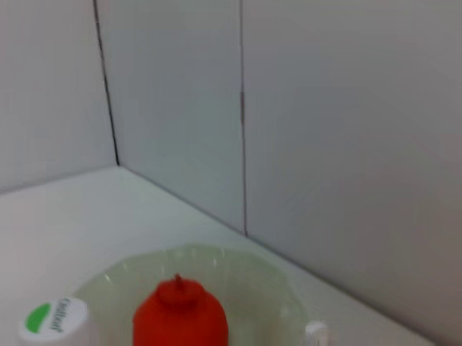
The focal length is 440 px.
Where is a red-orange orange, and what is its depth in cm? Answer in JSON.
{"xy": [180, 318], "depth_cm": 37.8}
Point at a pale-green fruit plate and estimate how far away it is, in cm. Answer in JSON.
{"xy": [249, 285], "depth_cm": 44.9}
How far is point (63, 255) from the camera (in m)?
0.58
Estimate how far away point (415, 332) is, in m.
0.43
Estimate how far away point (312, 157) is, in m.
0.47
